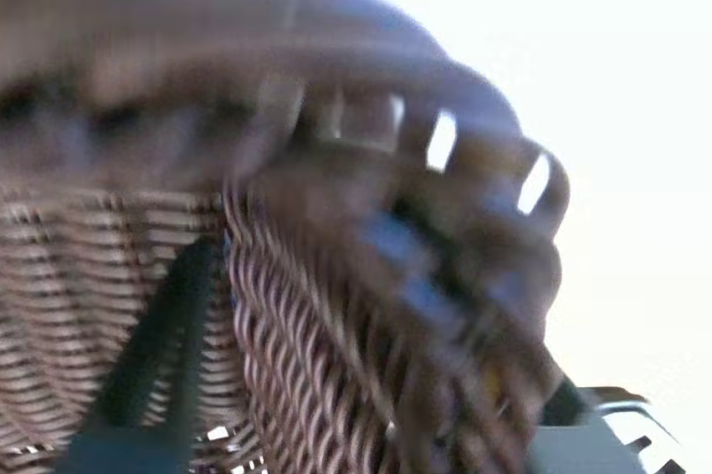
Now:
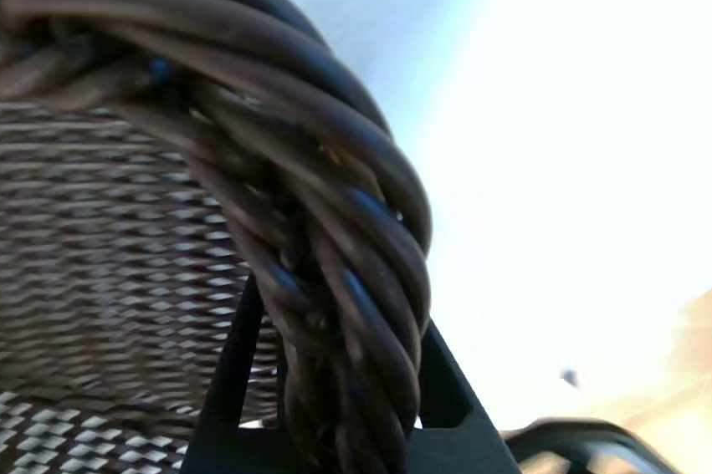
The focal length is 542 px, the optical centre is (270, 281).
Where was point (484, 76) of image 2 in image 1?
out of view
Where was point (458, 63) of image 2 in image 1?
out of view
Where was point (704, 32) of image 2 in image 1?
out of view
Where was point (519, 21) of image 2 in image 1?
out of view
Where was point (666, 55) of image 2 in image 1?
out of view
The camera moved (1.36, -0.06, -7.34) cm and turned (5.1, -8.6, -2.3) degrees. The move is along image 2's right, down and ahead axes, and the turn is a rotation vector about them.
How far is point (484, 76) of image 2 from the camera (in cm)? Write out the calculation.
Same point in image 1: out of view, so can't triangulate
Estimated depth ≈ 21.8 cm
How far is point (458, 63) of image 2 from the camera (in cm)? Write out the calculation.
Same point in image 1: out of view, so can't triangulate
Estimated depth ≈ 21.6 cm
